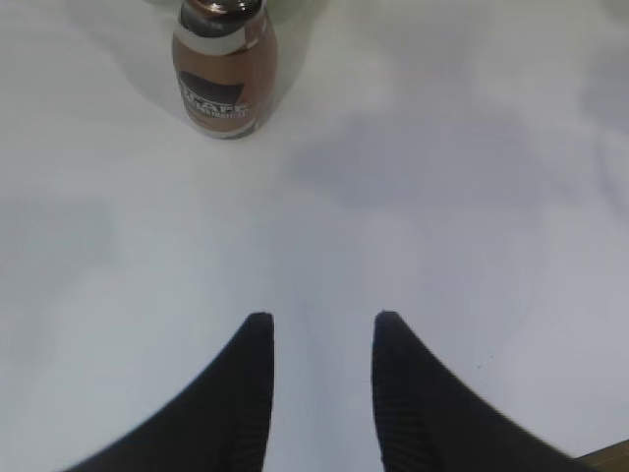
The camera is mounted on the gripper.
**Question:** Give me the depth of the point at (x=479, y=296). A rough figure will do. Spell it out.
**Answer:** Thirty-five centimetres.

**Question:** If I drew a straight line from the point at (x=13, y=124) to the point at (x=583, y=405), how long would it be? A rough figure will do. Spell it out.
**Answer:** Forty-three centimetres.

**Question:** In this picture, how far from the camera is the point at (x=583, y=405)? A rough figure will do. Spell it out.
**Answer:** Thirty-five centimetres.

**Question:** Find the distance between the point at (x=364, y=406) and the camera. A rough figure will do. Spell it out.
**Answer:** Thirty-two centimetres.

**Question:** Between the point at (x=364, y=406) and the point at (x=479, y=296), how far is it? A rough figure will do. Spell it out.
**Answer:** Eleven centimetres.

